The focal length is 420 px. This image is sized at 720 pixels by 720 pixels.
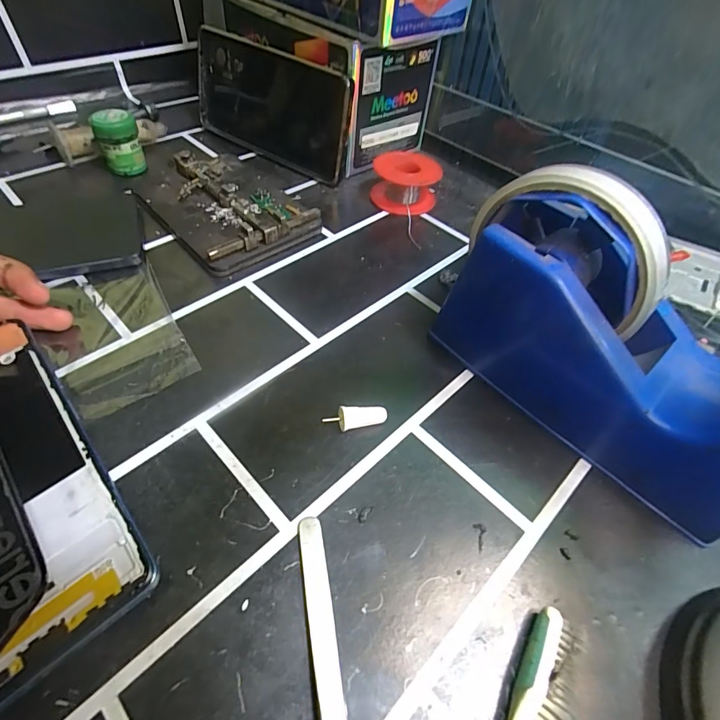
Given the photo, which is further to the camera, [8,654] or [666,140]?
[666,140]

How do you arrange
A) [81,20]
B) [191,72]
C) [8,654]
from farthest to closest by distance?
[191,72], [81,20], [8,654]

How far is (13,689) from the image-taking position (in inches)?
5.12

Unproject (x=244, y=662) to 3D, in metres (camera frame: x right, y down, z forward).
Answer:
(-0.040, 0.105, 0.144)

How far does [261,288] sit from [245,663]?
7.62 inches

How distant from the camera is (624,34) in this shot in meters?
0.26

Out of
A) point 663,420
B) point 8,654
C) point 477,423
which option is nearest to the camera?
point 8,654

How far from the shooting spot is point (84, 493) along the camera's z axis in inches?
6.49

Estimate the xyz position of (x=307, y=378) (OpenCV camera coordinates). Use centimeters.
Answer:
(-2.8, 1.0, 21.9)

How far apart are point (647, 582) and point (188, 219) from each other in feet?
1.07

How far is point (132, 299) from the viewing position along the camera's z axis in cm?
24.9

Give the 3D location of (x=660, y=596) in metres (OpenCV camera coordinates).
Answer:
(0.119, 0.093, 0.164)

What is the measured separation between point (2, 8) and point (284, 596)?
49.1 centimetres

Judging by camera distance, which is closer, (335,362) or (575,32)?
(335,362)

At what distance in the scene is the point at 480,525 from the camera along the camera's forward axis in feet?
0.58

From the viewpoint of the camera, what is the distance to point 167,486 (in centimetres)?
18.1

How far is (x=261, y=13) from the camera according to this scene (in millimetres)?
336

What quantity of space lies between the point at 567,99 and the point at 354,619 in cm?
35.4

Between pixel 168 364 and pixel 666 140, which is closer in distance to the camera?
pixel 168 364

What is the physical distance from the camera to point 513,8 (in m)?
0.30

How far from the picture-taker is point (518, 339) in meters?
0.20

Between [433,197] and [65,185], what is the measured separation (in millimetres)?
294

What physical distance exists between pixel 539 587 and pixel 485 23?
39.8 cm
